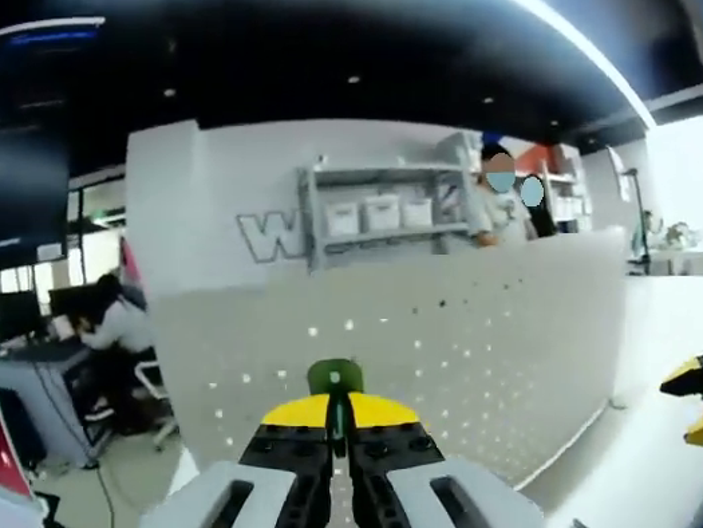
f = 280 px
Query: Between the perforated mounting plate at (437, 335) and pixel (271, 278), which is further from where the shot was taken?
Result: Pixel (271, 278) is the farther one.
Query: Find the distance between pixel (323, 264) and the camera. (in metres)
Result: Estimated at 2.177 m.
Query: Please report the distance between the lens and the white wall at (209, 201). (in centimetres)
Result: Close to 236.4 cm.
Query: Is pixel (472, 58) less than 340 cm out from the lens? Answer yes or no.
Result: yes
